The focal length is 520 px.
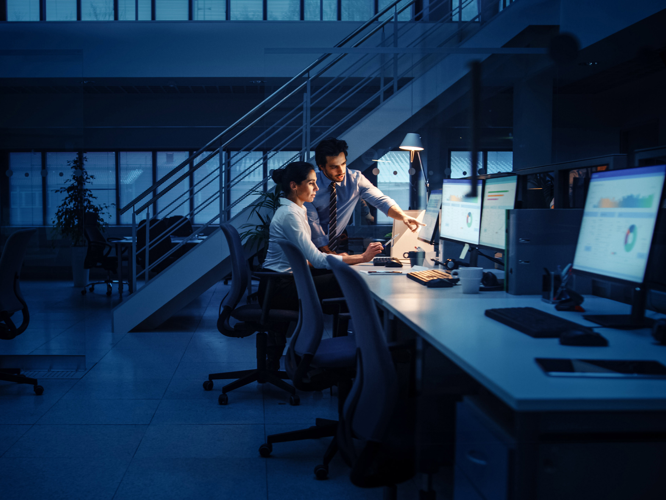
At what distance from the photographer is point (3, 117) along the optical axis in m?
3.69

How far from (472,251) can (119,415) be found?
2.09 meters

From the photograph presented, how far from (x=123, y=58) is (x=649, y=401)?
8246 mm

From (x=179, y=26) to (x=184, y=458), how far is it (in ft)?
22.8

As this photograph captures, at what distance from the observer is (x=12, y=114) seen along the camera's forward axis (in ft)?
12.1

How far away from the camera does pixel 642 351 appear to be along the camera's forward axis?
127cm

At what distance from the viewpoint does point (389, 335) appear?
219 cm

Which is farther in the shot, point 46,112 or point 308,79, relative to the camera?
point 308,79

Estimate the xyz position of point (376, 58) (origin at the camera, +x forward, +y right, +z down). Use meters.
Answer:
(5.16, 0.43, -1.88)

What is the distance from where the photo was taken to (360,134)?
5.18 m

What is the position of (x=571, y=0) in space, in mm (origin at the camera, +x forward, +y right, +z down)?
(5164, 2360, -2474)

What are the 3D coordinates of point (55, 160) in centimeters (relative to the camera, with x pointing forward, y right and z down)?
(367, -193, -62)

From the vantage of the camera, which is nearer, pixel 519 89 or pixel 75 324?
pixel 75 324

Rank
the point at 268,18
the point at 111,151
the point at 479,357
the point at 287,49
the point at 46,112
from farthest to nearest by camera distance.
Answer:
the point at 111,151
the point at 268,18
the point at 287,49
the point at 46,112
the point at 479,357

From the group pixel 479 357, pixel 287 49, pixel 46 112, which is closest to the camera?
pixel 479 357

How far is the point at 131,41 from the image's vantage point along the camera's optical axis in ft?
25.2

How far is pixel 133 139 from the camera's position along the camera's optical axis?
9.41 m

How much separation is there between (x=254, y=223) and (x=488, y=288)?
3069 millimetres

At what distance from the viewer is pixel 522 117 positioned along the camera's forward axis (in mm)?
5431

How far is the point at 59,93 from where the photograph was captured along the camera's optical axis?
11.8 ft

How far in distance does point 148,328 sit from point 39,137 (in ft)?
6.58

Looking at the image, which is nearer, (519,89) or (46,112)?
(46,112)

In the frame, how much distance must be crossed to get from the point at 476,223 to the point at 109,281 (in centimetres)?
598
